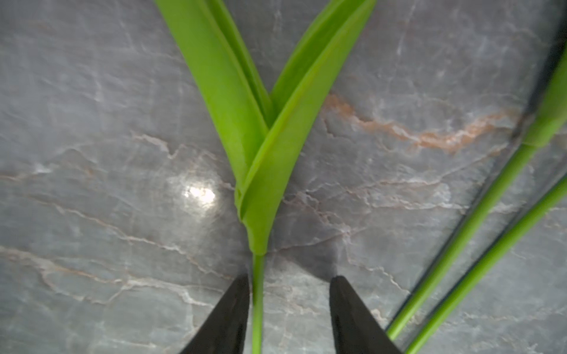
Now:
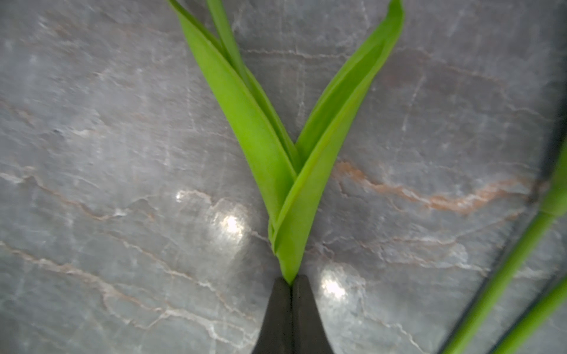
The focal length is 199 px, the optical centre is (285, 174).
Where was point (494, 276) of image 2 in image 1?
[471, 213]
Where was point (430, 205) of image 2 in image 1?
[419, 144]
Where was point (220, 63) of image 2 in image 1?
out of view
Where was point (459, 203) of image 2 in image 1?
[448, 141]
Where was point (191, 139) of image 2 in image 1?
[130, 64]
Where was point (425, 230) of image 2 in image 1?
[413, 171]
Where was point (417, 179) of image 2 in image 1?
[408, 114]
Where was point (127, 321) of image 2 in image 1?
[80, 298]
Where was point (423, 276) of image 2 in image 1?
[407, 218]
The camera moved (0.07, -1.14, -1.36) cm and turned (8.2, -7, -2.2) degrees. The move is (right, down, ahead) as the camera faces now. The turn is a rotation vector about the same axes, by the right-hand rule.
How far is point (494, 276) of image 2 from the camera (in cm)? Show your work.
Match in image 1: (471, 213)
Lens distortion: small, but non-square pixels can throw off triangulation
Depth by eye: about 9.5 cm
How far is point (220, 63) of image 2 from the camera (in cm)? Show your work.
Match in image 1: out of view, so can't triangulate
Depth by eye: about 7.9 cm
